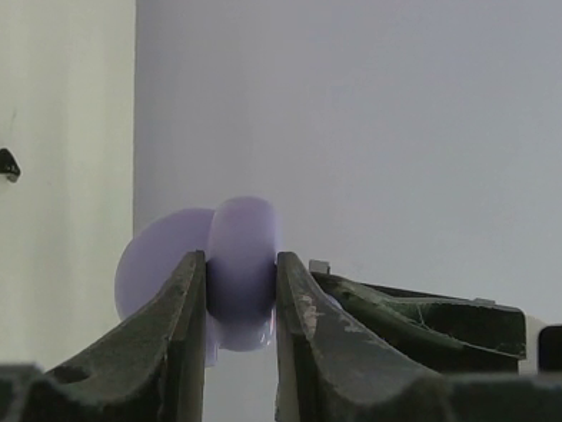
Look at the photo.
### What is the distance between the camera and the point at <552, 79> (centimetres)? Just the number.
80.4

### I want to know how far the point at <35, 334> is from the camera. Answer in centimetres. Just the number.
42.8

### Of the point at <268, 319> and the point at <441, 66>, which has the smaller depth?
point at <268, 319>

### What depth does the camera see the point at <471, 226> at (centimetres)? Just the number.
84.4

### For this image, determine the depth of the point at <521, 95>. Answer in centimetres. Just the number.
80.6

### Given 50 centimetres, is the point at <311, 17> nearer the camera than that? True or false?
False.

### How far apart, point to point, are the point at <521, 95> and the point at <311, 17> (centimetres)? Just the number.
32.0

